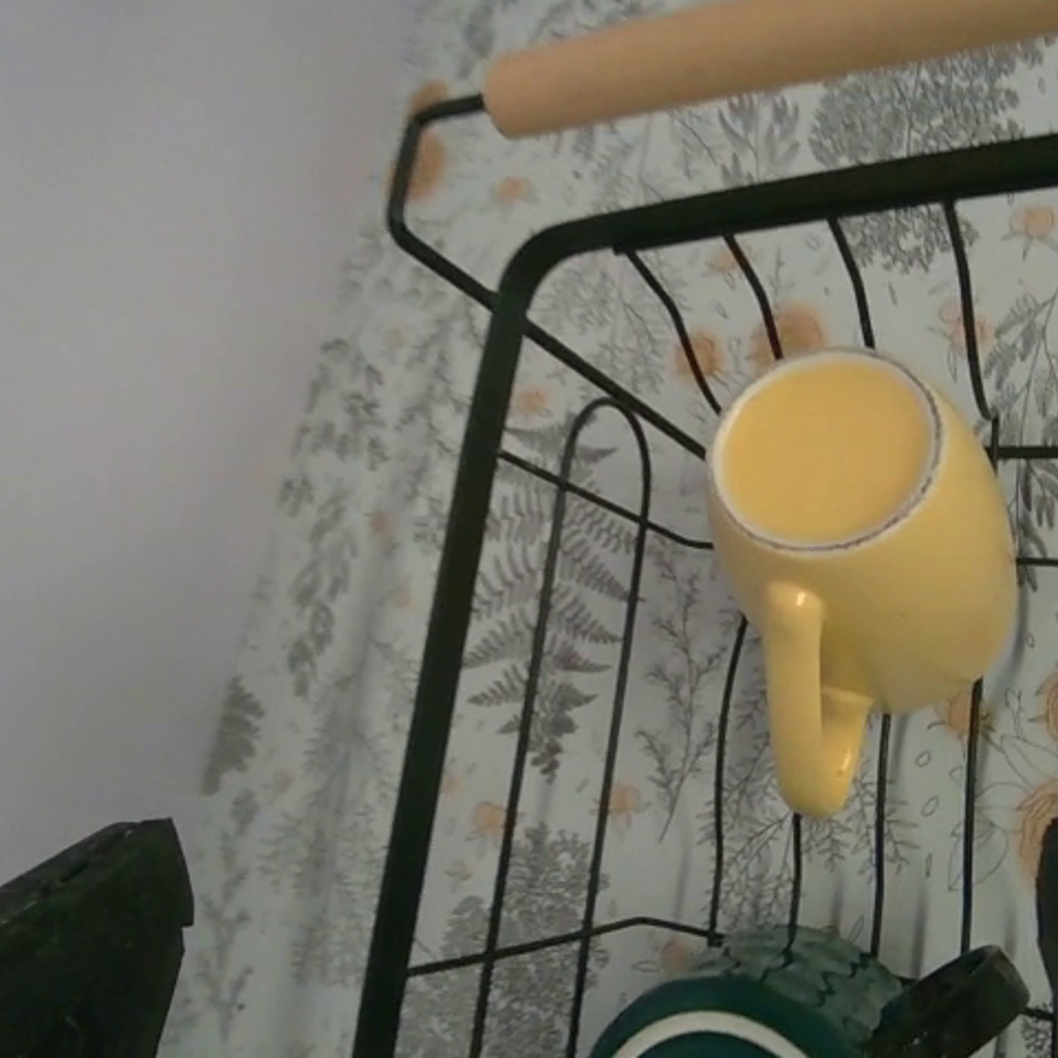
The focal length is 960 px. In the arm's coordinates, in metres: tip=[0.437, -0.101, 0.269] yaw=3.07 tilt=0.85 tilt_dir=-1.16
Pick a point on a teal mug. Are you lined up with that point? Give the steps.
Teal mug: at (781, 992)
Spot straight below the gripper: (967, 830)
Gap right in the picture ≈ -0.036 m
Gap up in the picture ≈ -0.037 m
Picture right, in the arm's axes = (cos(yaw), sin(yaw)) = (cos(3.07), sin(3.07)) = (-0.997, 0.072)
Picture up, in the arm's axes = (-sin(yaw), cos(yaw)) = (-0.072, -0.997)
Move = gap right × picture right + gap up × picture up = -0.036 × (-0.997, 0.072) + (-0.037) × (-0.072, -0.997) = (0.039, 0.034) m
New position = tip + move = (0.437, -0.101) + (0.039, 0.034) = (0.476, -0.067) m
Distance to move = √(0.039² + 0.034²) = 0.052 m
Lined up (within 0.02 m)? 0.052 ≥ 0.02, so no
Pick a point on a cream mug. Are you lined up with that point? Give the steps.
Cream mug: at (854, 486)
Spot straight below the gripper: (967, 830)
Gap right in the picture ≈ -0.001 m
Gap up in the picture ≈ 0.077 m
Picture right, in the arm's axes = (cos(yaw), sin(yaw)) = (cos(3.07), sin(3.07)) = (-0.997, 0.072)
Picture up, in the arm's axes = (-sin(yaw), cos(yaw)) = (-0.072, -0.997)
Move = gap right × picture right + gap up × picture up = -0.001 × (-0.997, 0.072) + 0.077 × (-0.072, -0.997) = (-0.005, -0.077) m
New position = tip + move = (0.437, -0.101) + (-0.005, -0.077) = (0.432, -0.178) m
Distance to move = √((-0.005)² + (-0.077)²) = 0.077 m
Lined up (within 0.02 m)? 0.077 ≥ 0.02, so no
